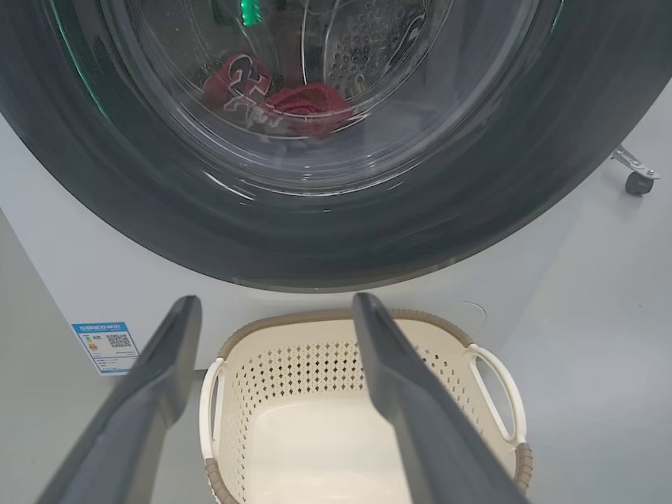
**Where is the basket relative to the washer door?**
Below it, in front of the machine

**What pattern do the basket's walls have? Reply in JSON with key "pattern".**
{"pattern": "rows of small holes"}

**Say the depth of the spot at [480, 65]. I need it in inches.**
around 12.1 inches

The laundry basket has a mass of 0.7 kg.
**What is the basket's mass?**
0.7 kg

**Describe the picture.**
A gripper reaches over a cream laundry basket in front of a white front-loading washing machine with red fabric inside.

